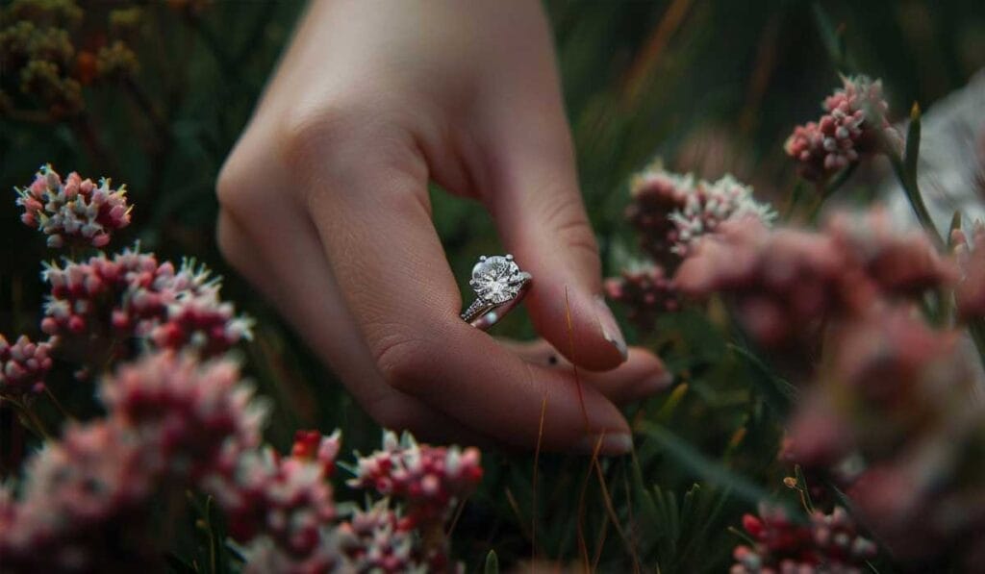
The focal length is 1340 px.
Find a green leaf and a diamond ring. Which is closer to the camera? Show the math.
Green leaf: at (703, 463), depth ≈ 25.9 cm
Diamond ring: at (494, 289), depth ≈ 29.3 cm
Comparison: 25.9 < 29.3
Answer: green leaf
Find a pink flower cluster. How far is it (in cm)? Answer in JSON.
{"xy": [810, 275], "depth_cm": 19.9}
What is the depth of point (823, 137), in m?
0.290
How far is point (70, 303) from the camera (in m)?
0.235
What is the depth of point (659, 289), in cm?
32.6
